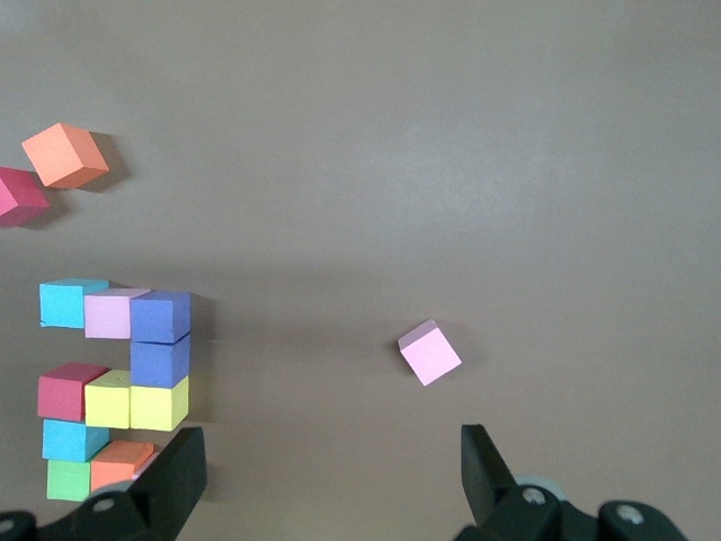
lateral gap to the pink block @ x=426, y=349 (millimeters): 99 right
tool tip to the pink block @ x=426, y=349 along axis (millimeters): 406
